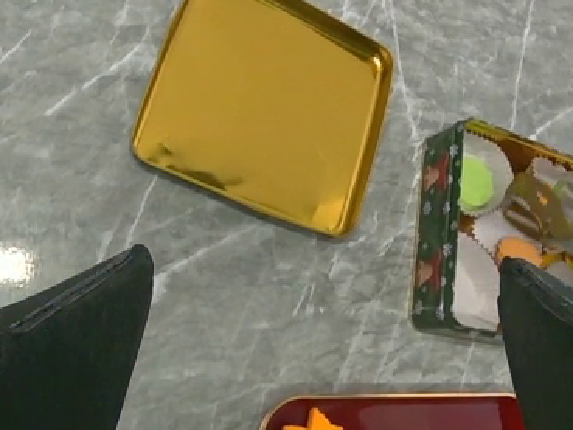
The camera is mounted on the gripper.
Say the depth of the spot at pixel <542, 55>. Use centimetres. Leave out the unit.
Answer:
60.6
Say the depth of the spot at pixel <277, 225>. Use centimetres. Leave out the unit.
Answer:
45.2
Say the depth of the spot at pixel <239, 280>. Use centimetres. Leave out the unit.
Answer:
43.3
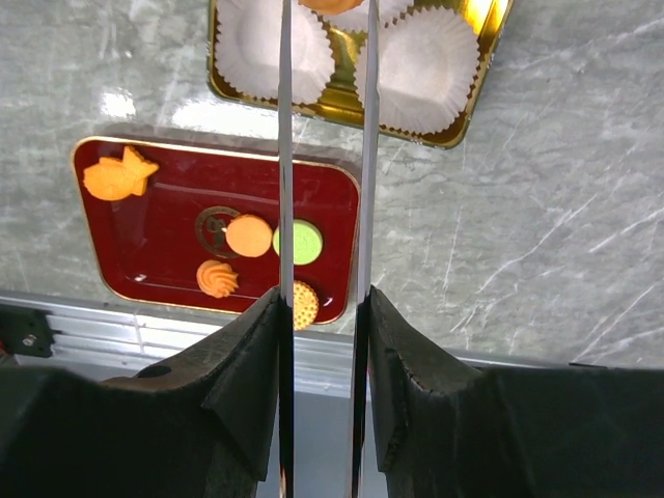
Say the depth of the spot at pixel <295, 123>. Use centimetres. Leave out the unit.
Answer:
32.1
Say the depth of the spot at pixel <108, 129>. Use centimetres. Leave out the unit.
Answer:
33.3
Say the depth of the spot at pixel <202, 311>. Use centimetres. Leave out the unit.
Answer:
43.5
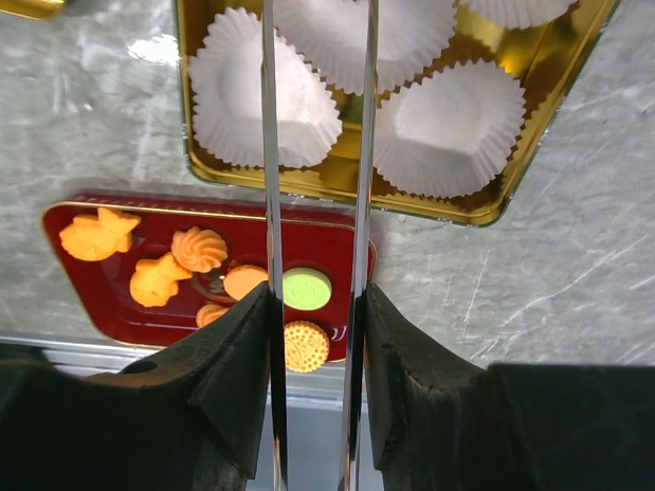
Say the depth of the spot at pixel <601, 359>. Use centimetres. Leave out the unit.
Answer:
39.7
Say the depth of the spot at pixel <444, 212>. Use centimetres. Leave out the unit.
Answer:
23.3
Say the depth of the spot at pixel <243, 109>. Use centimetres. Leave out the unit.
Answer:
23.8
